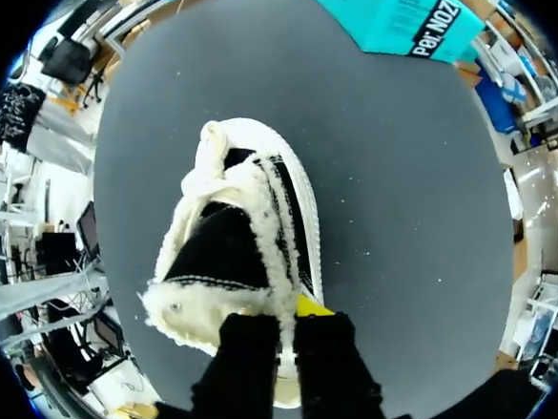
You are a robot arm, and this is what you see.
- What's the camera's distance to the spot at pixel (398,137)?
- about 19.5 cm
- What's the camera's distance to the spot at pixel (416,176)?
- about 18.9 cm
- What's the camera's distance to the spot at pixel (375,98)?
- about 20.1 cm
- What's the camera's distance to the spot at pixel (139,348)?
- about 19.6 cm
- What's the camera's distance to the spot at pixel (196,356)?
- about 18.9 cm
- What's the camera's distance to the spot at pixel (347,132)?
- about 20.0 cm
